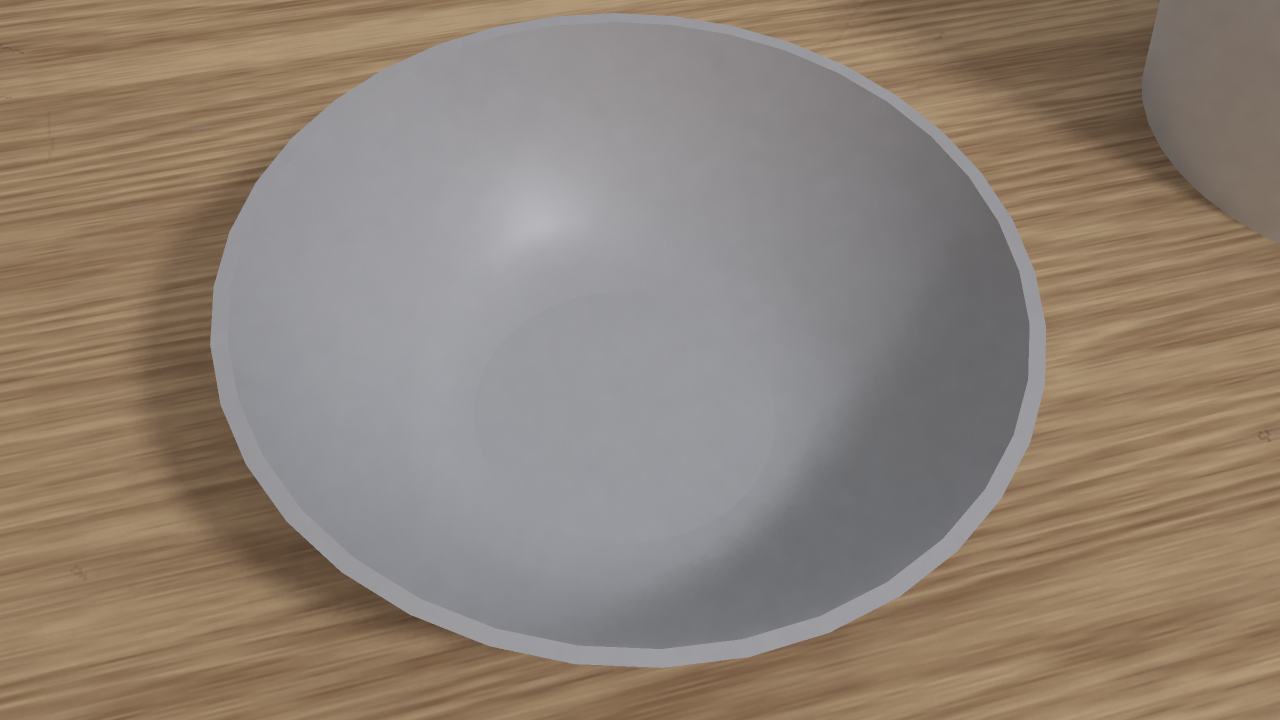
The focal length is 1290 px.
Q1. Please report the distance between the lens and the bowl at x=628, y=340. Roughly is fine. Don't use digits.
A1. Twenty-eight centimetres

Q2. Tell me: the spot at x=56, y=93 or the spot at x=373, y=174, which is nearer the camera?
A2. The spot at x=373, y=174

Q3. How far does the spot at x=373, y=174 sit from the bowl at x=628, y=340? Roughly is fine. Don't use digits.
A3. Seven centimetres

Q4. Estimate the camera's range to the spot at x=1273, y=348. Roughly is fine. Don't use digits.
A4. Thirty centimetres

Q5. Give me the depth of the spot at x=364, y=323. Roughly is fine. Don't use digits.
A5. Twenty-seven centimetres

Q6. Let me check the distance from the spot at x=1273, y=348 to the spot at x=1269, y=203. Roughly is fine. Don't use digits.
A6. Four centimetres

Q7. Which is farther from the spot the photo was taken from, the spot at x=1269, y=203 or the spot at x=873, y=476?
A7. The spot at x=1269, y=203

